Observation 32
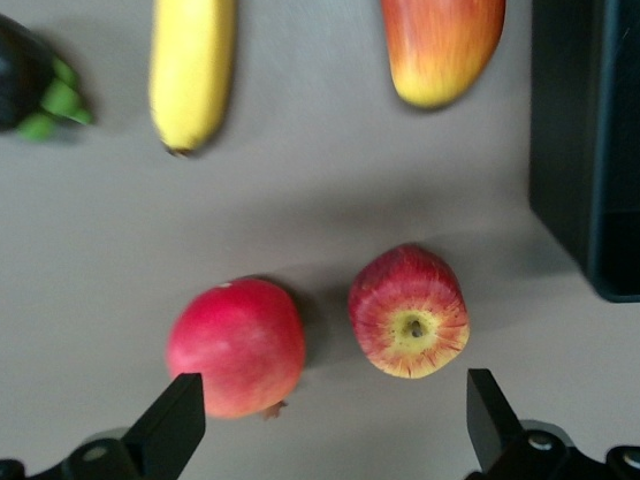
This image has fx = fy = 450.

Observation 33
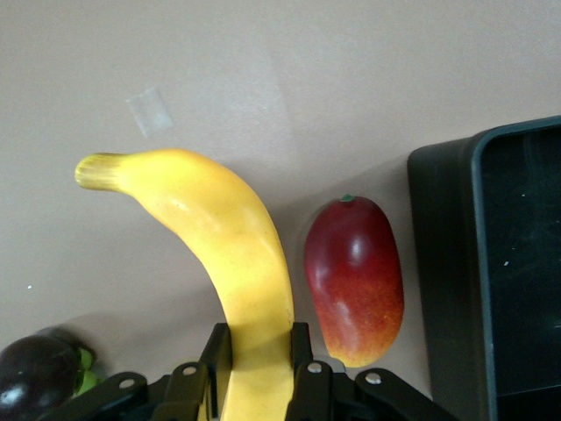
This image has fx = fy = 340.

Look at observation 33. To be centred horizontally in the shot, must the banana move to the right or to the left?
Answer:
Right.
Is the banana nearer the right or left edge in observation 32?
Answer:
Left.
